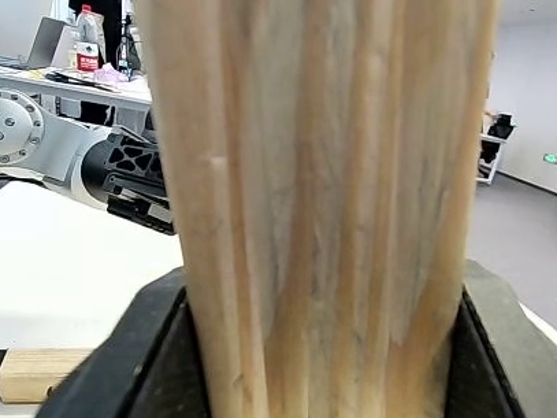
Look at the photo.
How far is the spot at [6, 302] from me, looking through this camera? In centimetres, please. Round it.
Around 40 centimetres.
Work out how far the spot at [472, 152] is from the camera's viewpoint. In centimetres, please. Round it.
It's roughly 6 centimetres from the lens.
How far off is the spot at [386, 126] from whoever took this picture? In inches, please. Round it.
I'd say 2 inches.
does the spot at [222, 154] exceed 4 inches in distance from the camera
No.
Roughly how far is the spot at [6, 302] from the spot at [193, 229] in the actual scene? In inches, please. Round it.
Looks like 16 inches.
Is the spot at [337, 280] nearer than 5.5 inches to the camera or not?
Yes.
